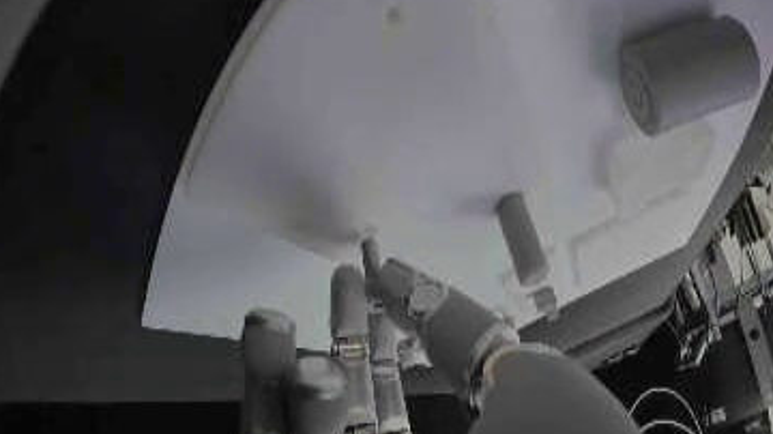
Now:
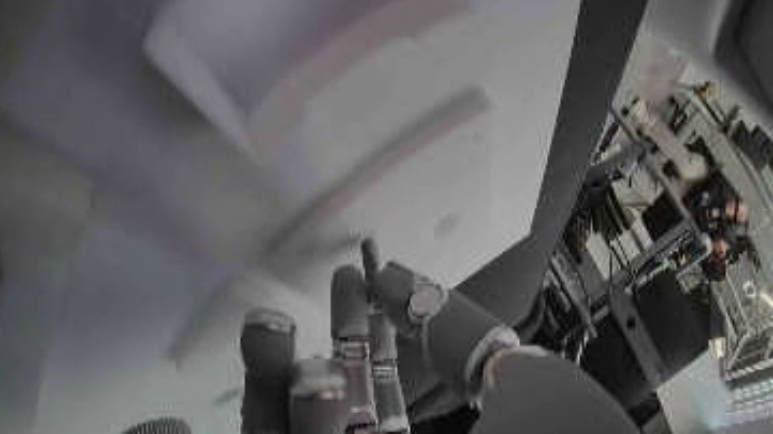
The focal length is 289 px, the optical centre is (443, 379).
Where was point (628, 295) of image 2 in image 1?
[755, 305]
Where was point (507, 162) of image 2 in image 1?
[686, 208]
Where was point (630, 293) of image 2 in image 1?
[757, 304]
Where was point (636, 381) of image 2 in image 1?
[752, 393]
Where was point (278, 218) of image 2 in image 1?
[591, 223]
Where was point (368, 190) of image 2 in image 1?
[629, 219]
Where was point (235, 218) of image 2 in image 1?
[579, 219]
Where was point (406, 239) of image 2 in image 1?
[629, 242]
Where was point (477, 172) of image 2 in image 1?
[672, 214]
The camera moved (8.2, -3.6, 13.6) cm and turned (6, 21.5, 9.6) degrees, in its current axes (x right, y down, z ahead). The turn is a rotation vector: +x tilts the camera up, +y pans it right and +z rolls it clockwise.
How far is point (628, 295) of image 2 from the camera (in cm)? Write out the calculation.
Same point in image 1: (755, 305)
Lens distortion: too large to triangulate
Depth by eye ≈ 101.4 cm
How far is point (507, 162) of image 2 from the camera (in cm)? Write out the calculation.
Same point in image 1: (686, 208)
Lens distortion: too large to triangulate
Depth by eye ≈ 14.6 cm
